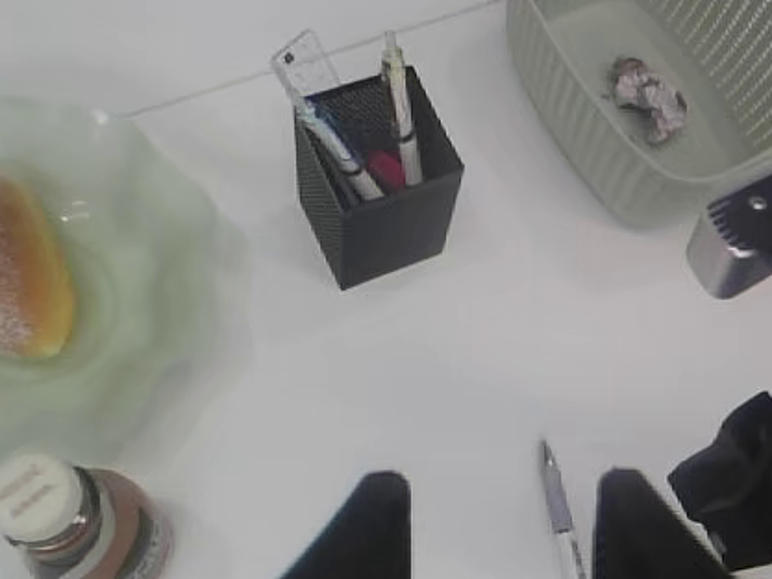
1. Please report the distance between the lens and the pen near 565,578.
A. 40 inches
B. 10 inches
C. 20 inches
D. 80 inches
C
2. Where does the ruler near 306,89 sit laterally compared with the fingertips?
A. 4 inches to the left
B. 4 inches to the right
A
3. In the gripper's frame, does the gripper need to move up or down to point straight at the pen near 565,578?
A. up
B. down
B
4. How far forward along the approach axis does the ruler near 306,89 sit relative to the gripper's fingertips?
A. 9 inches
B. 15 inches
B
